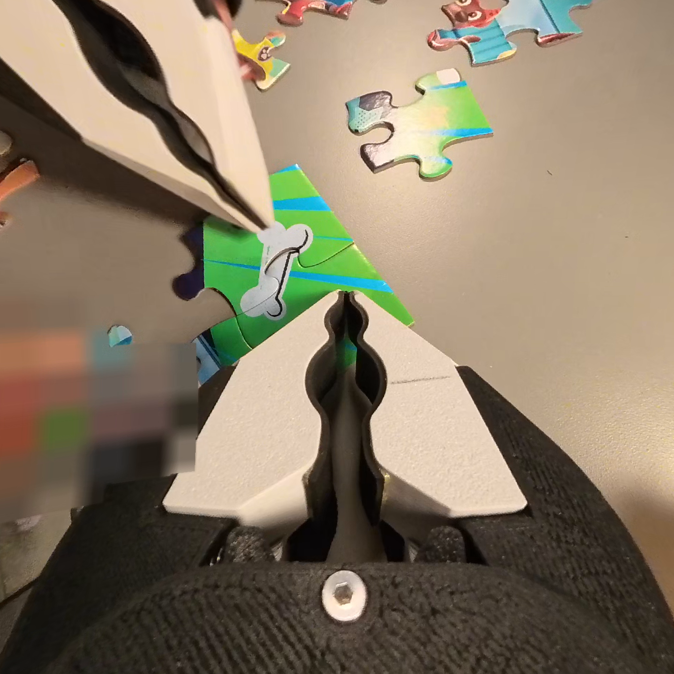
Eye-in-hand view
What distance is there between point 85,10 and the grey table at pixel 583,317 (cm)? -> about 20.4 centimetres
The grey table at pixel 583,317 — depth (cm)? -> about 14.4 centimetres
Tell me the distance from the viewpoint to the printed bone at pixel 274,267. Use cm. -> about 16.5 centimetres
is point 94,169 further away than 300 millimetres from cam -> nope
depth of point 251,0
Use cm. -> about 21.7 centimetres
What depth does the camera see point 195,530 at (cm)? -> about 6.3 centimetres
